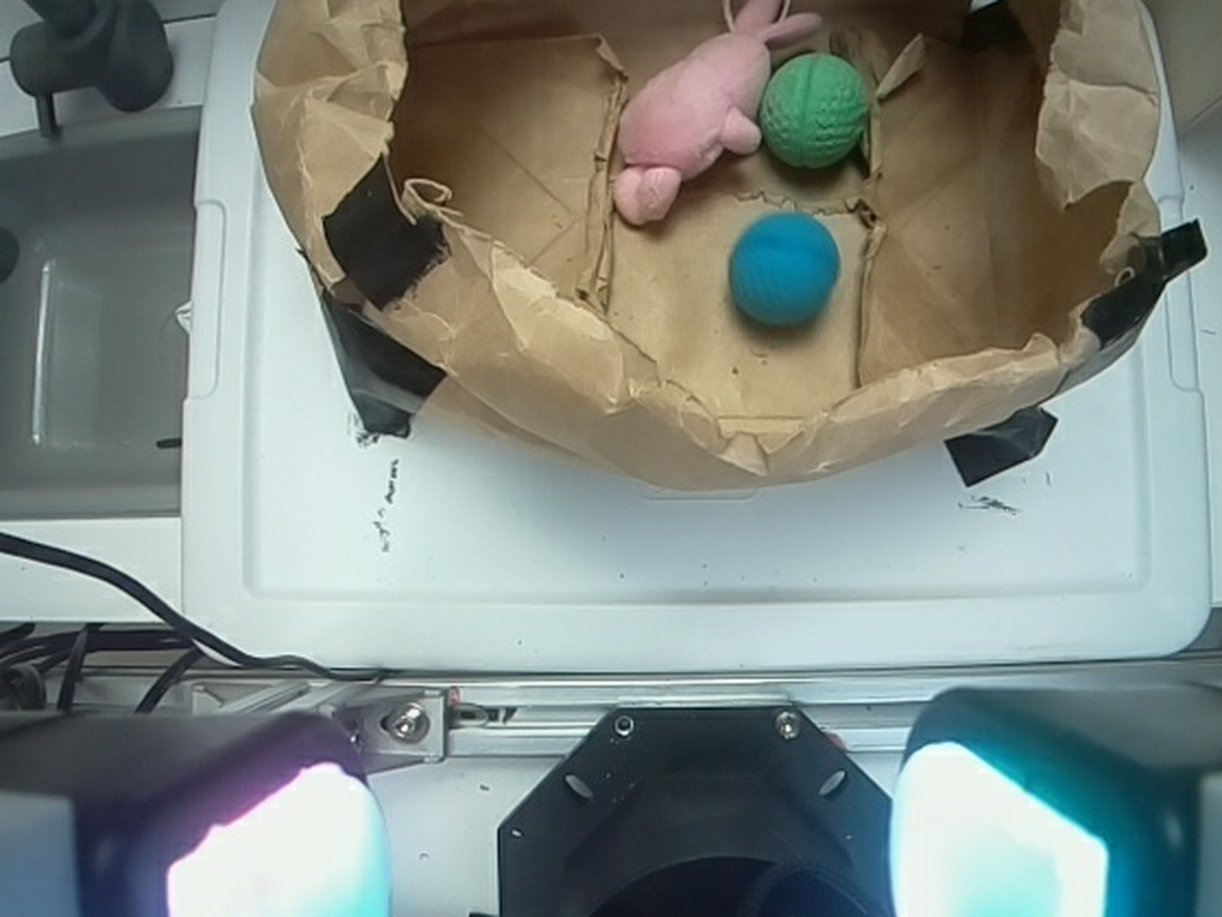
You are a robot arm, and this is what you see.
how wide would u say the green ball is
0.041 meters

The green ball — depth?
0.254 meters

